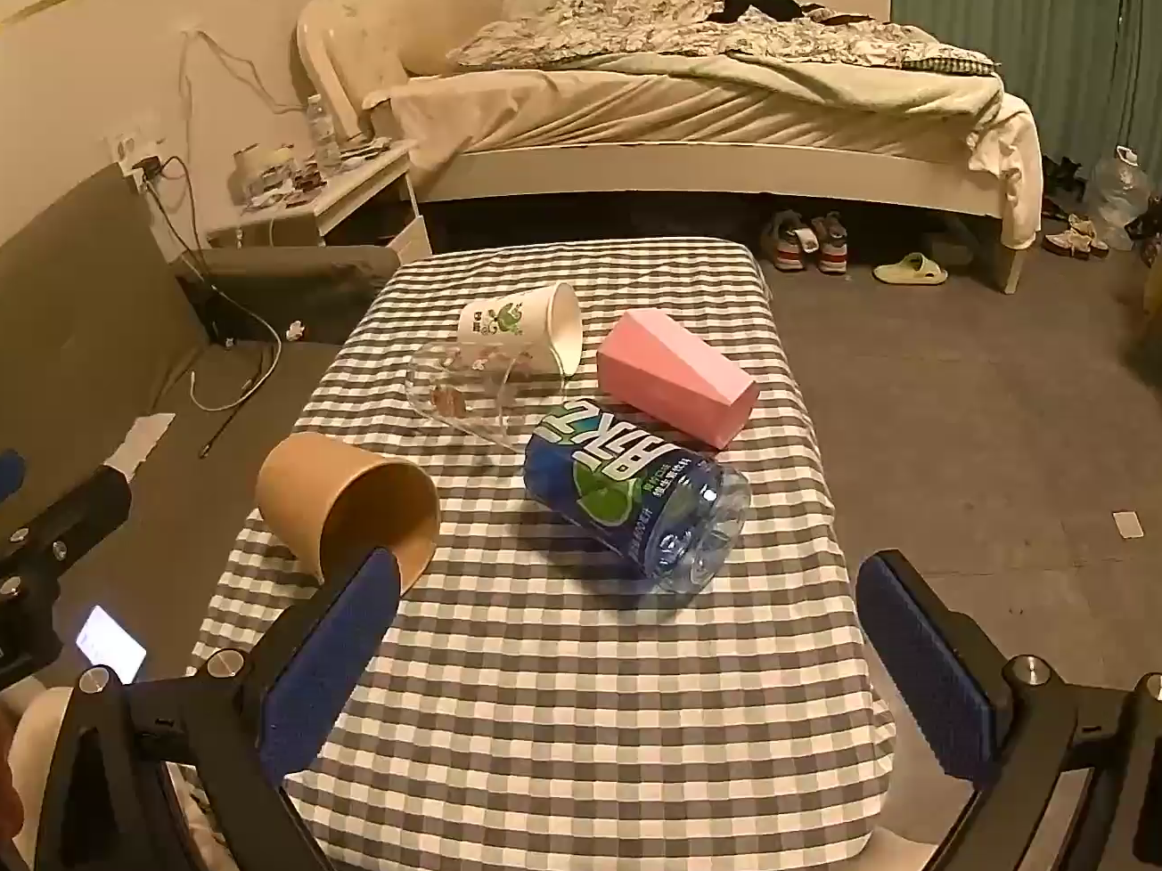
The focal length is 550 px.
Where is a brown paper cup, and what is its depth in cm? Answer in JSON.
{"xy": [331, 498], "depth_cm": 23.8}
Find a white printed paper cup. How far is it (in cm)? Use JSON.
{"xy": [539, 321], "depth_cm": 38.4}
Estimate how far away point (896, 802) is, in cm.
53.1
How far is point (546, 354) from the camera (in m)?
0.388
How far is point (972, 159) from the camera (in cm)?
119.1
